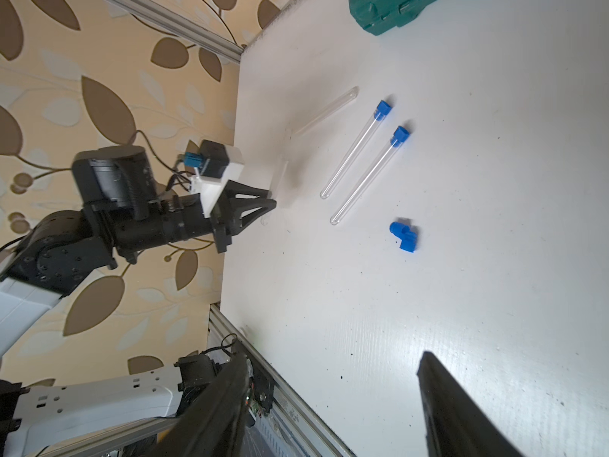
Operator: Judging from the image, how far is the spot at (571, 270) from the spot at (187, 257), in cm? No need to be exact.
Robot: 80 centimeters.
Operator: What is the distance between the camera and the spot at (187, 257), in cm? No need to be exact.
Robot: 77 centimeters.
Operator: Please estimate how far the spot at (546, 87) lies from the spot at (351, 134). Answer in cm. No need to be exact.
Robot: 22 centimeters.
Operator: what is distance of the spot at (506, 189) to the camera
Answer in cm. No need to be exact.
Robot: 21 centimeters.
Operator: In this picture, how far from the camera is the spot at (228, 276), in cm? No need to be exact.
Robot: 73 centimeters.
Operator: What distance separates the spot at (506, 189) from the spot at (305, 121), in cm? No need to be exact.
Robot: 34 centimeters.
